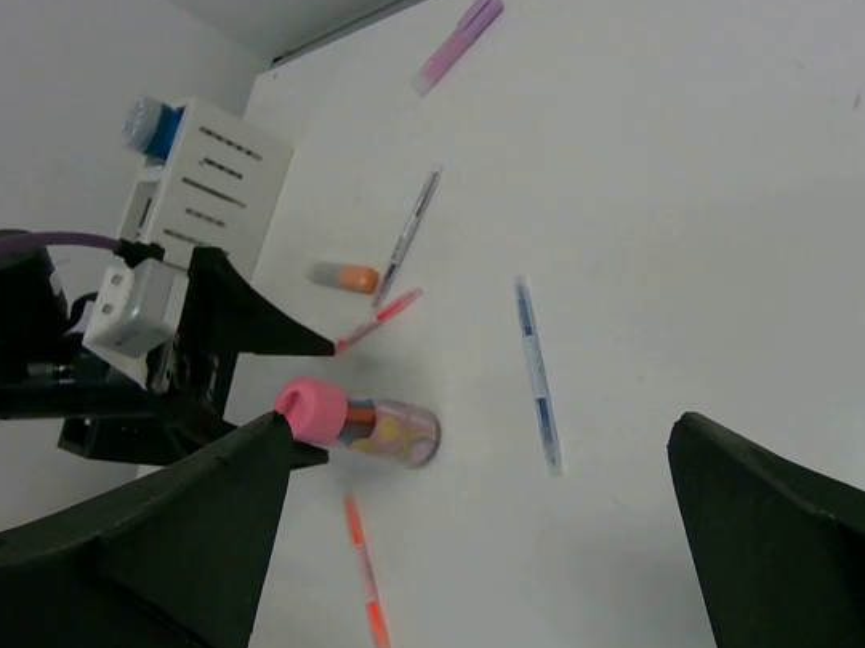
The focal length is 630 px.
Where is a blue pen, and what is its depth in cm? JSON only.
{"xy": [532, 348], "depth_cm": 45.4}
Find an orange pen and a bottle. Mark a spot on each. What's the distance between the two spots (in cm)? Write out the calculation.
Orange pen: at (378, 629), depth ~ 48.1 cm
Bottle: at (390, 429), depth ~ 45.6 cm
Gap in the image plane ~ 15.9 cm
Depth gap = 48.1 - 45.6 = 2.5 cm
Total distance = sqrt(gap in the image plane**2 + depth gap**2) = sqrt(15.9**2 + 2.5**2) = 16.1 cm
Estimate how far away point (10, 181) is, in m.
0.801
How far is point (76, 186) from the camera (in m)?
0.853
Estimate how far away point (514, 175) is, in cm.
51.7
